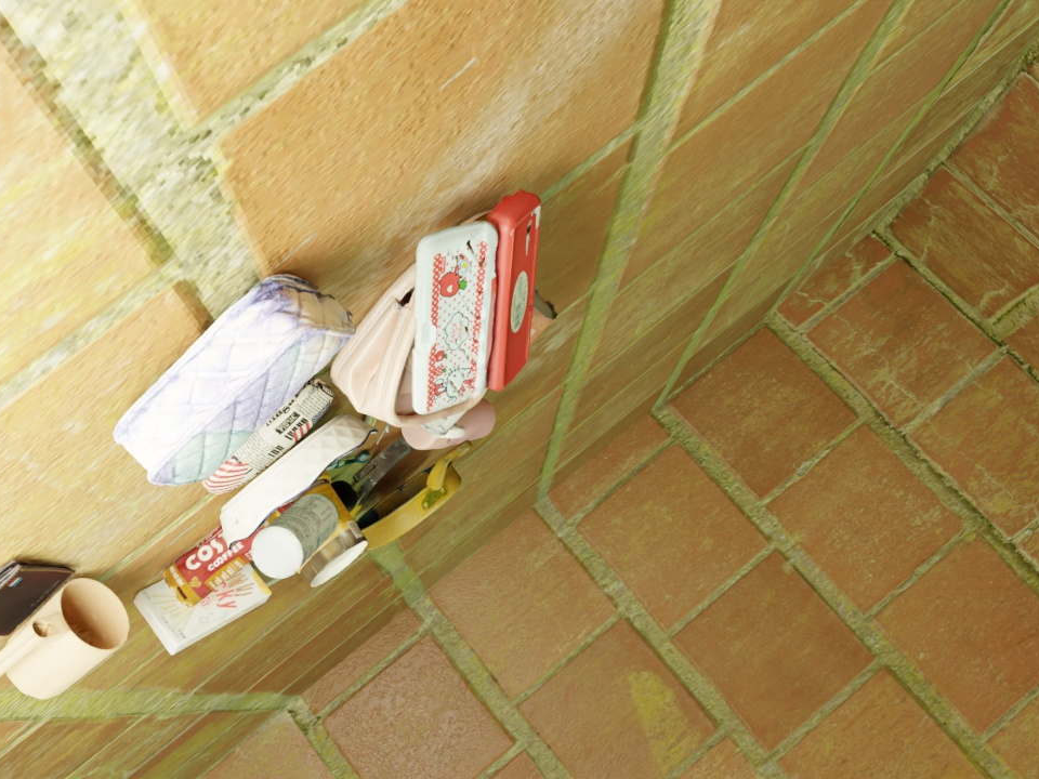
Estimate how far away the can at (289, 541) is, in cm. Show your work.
Edge pixels: (257, 569), (334, 503)
Actual size ≈ 11.3 cm
Size in the image = √((334 − 257)² + (569 − 503)²) = 101 px
Focal length ≈ 990 px
Distance from the camera = focal length × actual size ÷ size in the image = 990 × 11.3 ÷ 101 = 110.8 cm
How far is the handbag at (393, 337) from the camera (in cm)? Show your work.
Edge pixels: (379, 298), (449, 427)
Actual size ≈ 15.0 cm
Size in the image = √((449 − 379)² + (427 − 298)²) = 147 px
Distance from the camera = focal length × actual size ÷ size in the image = 990 × 15.0 ÷ 147 = 101.0 cm
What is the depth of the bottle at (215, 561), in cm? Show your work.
Edge pixels: (176, 597), (255, 534)
Actual size ≈ 12.1 cm
Size in the image = √((255 − 176)² + (597 − 534)²) = 101 px
Distance from the camera = focal length × actual size ÷ size in the image = 990 × 12.1 ÷ 101 = 118.6 cm
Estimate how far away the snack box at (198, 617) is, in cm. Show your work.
Edge pixels: (150, 626), (253, 567)
Actual size ≈ 14.8 cm
Size in the image = √((253 − 150)² + (626 − 567)²) = 119 px
Distance from the camera = focal length × actual size ÷ size in the image = 990 × 14.8 ÷ 119 = 123.1 cm
